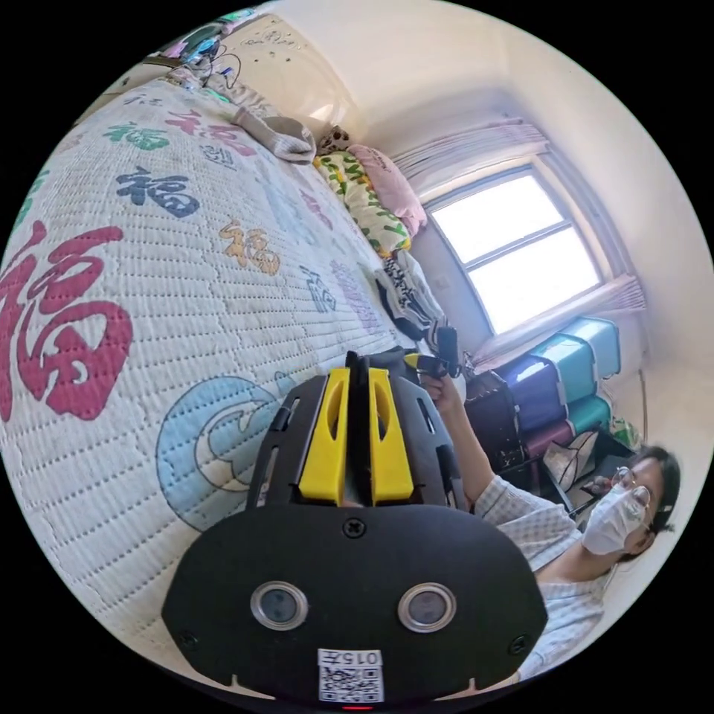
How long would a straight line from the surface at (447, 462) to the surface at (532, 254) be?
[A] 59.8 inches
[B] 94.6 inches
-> [B]
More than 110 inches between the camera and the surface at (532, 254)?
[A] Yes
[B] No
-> [B]
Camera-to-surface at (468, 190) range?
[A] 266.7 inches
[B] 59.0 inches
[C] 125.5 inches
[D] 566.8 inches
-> [B]
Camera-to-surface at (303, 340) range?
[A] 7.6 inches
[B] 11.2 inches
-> [A]
